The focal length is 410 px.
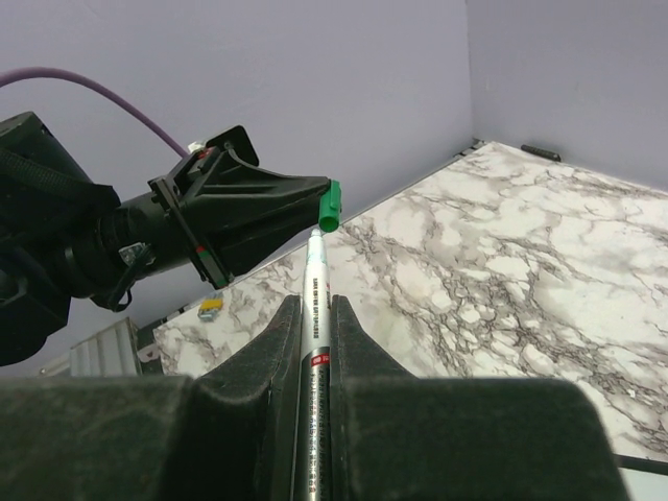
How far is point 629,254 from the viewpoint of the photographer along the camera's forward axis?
505 mm

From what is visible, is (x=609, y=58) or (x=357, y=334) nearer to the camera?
(x=357, y=334)

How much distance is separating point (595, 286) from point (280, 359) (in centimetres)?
50.4

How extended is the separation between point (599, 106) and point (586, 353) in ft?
1.296

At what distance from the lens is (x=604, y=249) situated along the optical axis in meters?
0.521

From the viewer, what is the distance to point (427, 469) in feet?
0.102

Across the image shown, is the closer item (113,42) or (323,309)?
(323,309)

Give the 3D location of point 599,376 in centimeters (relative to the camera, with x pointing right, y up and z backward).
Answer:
(25.9, -12.2, -39.9)

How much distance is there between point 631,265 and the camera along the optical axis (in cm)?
49.1

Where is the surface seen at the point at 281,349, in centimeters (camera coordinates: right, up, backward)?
(-1.3, -2.3, -9.7)

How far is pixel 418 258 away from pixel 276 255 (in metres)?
0.242

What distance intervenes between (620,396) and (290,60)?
0.579 m

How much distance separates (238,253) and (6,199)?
0.462 feet

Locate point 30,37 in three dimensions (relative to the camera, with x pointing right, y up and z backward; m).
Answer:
(-0.338, 0.238, -0.448)

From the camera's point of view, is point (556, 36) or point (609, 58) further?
point (556, 36)

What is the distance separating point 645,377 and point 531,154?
45.7 cm

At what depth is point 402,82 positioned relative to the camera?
28.15 inches

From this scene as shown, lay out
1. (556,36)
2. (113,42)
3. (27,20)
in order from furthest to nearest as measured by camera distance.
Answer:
(556,36)
(113,42)
(27,20)

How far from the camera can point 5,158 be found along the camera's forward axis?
9.09 inches

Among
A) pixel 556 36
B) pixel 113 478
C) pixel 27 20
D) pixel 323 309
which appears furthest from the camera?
pixel 556 36

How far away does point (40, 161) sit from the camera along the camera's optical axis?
0.807ft

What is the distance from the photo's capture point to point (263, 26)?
56.3 cm

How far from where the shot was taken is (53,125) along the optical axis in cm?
49.5
